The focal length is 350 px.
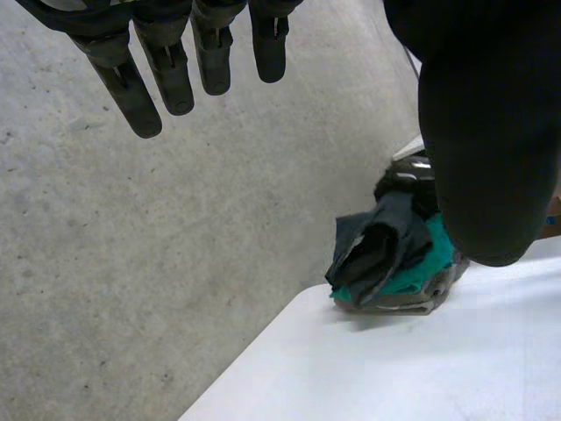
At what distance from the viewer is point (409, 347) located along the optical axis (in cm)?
49.6

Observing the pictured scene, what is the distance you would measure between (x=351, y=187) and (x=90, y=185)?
3.082 ft

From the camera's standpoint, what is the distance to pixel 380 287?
56.6 cm

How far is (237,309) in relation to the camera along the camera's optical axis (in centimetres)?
79.4

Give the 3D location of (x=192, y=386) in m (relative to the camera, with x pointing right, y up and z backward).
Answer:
(-0.173, -0.337, -0.666)

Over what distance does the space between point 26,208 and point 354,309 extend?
1.995 feet

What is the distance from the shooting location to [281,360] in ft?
2.11

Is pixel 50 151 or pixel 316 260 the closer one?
pixel 50 151

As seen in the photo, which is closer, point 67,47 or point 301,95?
point 67,47

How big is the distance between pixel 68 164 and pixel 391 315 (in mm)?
637

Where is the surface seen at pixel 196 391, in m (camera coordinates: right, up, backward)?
(-0.165, -0.348, -0.668)

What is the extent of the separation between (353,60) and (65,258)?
1.59m

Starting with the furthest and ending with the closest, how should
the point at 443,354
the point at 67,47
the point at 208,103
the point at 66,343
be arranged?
the point at 208,103 → the point at 67,47 → the point at 66,343 → the point at 443,354

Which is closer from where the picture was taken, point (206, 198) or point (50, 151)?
point (50, 151)

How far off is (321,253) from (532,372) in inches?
28.93

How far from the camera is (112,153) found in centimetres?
68.4

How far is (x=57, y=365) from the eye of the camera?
0.52m

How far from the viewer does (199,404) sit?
0.64 m

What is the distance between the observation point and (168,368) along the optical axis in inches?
25.34

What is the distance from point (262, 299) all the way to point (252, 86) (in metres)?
0.65

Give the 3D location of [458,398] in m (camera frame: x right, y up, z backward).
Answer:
(0.195, -0.205, -0.376)

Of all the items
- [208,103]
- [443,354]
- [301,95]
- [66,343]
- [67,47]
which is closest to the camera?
[443,354]

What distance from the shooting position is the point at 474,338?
17.76 inches
